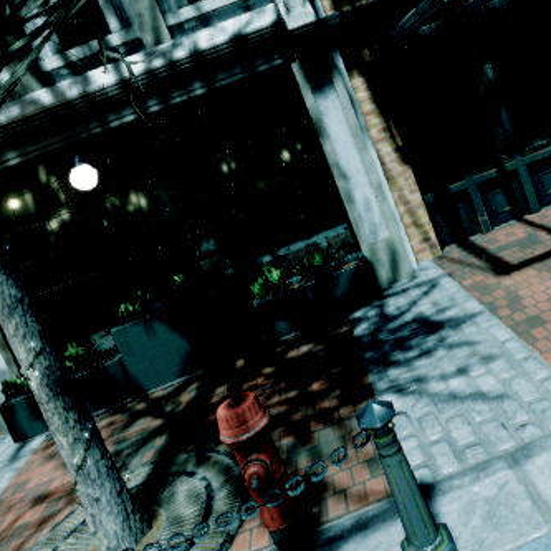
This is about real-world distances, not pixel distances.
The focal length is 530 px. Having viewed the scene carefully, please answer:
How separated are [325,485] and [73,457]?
1671 mm

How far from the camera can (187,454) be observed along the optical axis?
16.3ft

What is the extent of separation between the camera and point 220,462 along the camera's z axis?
460cm

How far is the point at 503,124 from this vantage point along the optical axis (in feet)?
21.8

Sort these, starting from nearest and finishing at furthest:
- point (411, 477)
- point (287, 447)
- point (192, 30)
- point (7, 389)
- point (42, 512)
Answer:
point (411, 477) < point (287, 447) < point (42, 512) < point (192, 30) < point (7, 389)

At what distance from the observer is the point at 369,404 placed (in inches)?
106

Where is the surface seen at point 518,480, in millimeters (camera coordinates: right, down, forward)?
(1370, 1110, 3075)

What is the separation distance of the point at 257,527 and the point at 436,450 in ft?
4.09

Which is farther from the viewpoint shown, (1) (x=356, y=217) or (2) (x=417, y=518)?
(1) (x=356, y=217)

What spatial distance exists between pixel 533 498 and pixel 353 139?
14.5ft

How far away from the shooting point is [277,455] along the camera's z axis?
10.5 feet

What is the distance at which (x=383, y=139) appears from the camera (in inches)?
261

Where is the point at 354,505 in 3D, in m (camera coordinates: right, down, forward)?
(0.52, 1.37, 3.53)

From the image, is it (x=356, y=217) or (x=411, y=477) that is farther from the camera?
(x=356, y=217)

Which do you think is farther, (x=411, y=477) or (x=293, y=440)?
(x=293, y=440)

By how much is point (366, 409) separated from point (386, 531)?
935 mm

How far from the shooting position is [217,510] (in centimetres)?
405

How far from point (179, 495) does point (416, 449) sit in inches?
73.1

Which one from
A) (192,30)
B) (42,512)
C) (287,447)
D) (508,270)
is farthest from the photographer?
(192,30)

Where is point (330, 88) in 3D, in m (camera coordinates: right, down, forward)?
(0.68, -2.29, 6.12)

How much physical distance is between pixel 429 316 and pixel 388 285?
4.35 ft

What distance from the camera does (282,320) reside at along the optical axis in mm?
6404

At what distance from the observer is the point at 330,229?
22.6 feet
